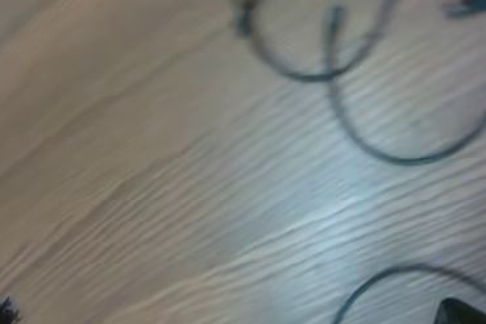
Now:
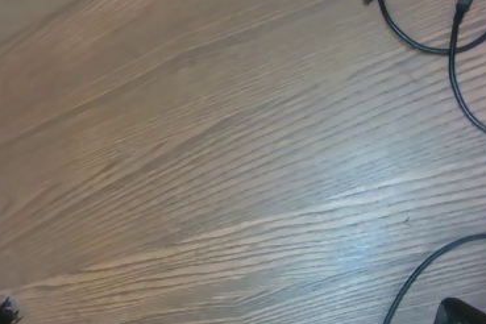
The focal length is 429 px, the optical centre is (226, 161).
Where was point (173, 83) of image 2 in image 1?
[66, 152]
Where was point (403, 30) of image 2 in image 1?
[281, 61]
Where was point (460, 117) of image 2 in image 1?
[351, 146]
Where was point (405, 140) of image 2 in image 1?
[302, 178]
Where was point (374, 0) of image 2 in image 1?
[247, 33]
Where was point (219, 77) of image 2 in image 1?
[109, 138]
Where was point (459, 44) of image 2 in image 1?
[338, 66]
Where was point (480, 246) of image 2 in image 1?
[395, 281]
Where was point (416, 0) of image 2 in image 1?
[288, 26]
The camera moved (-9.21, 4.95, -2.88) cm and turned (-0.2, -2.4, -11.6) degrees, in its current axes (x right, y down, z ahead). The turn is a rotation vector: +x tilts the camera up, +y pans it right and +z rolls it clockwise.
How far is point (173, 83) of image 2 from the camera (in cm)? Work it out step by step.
In image 1: (66, 152)
Lens distortion: small
Corrected for the turn = (66, 152) rotated by (0.2, 2.4, 11.6) degrees = (91, 121)
Disparity in x = 91 - 173 = -82 px
Pixels from centre = 91 - 226 = -135 px
Depth = (focal length * move right - pixels from centre * move ahead) / disparity = (429 * (-9.21) - (-135) * (-2.88)) / (-82) = (-3951.09 - 388.8) / (-82) = -4339.89 / (-82) = 52.9 cm
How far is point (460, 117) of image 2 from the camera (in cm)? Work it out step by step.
In image 1: (351, 146)
Lens distortion: small
Corrected for the turn = (351, 146) rotated by (0.2, 2.4, 11.6) degrees = (371, 172)
Disparity in x = 371 - 460 = -89 px
Pixels from centre = 371 - 226 = 145 px
Depth = (focal length * move right - pixels from centre * move ahead) / disparity = (429 * (-9.21) - 145 * (-2.88)) / (-89) = (-3951.09 - (-417.6)) / (-89) = -3533.49 / (-89) = 39.7 cm
